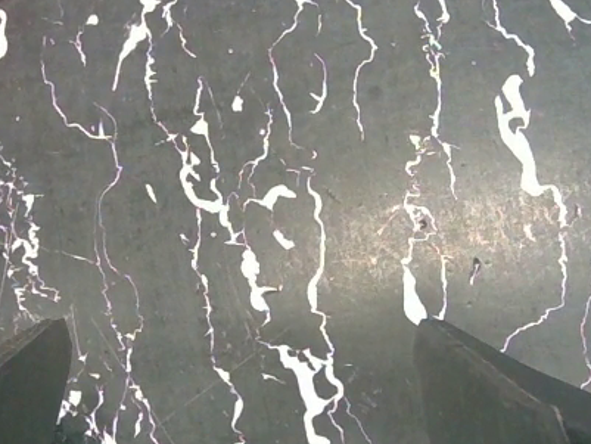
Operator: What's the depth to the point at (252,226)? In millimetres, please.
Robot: 298
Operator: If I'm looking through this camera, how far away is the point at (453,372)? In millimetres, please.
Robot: 127
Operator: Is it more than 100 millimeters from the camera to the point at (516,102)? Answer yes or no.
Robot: yes
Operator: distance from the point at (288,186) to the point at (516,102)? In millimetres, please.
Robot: 105
